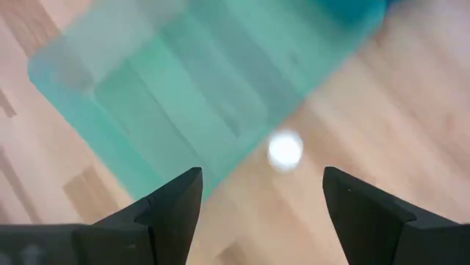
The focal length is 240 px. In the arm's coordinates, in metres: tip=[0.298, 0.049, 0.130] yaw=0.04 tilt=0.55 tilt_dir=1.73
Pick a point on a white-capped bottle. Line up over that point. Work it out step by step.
White-capped bottle: at (283, 149)
Where the gripper would land: (255, 176)
Gap right in the picture: about 0.031 m
Gap up in the picture: about 0.029 m
Picture right, in the arm's axes = (cos(yaw), sin(yaw)) = (cos(0.04), sin(0.04)) = (0.999, 0.040)
Picture up, in the arm's axes = (-sin(yaw), cos(yaw)) = (-0.040, 0.999)
Move = gap right * picture right + gap up * picture up = 0.031 * (0.999, 0.040) + 0.029 * (-0.040, 0.999) = (0.030, 0.030) m
Goal = tip + move = (0.298, 0.049) + (0.030, 0.030) = (0.328, 0.079) m
Distance to move = sqrt(0.030^2 + 0.030^2) = 0.042 m
Lined up to begin with (within 0.02 m)? 0.042 >= 0.02, so no
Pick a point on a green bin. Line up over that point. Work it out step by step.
Green bin: at (198, 81)
Where the gripper would land: (255, 176)
Gap right in the picture: about -0.063 m
Gap up in the picture: about 0.107 m
Picture right, in the arm's axes = (cos(yaw), sin(yaw)) = (cos(0.04), sin(0.04)) = (0.999, 0.040)
Picture up, in the arm's axes = (-sin(yaw), cos(yaw)) = (-0.040, 0.999)
Move = gap right * picture right + gap up * picture up = -0.063 * (0.999, 0.040) + 0.107 * (-0.040, 0.999) = (-0.067, 0.104) m
Goal = tip + move = (0.298, 0.049) + (-0.067, 0.104) = (0.231, 0.153) m
Distance to move = sqrt((-0.067)^2 + 0.104^2) = 0.124 m
Lined up to begin with (within 0.02 m)? 0.124 >= 0.02, so no
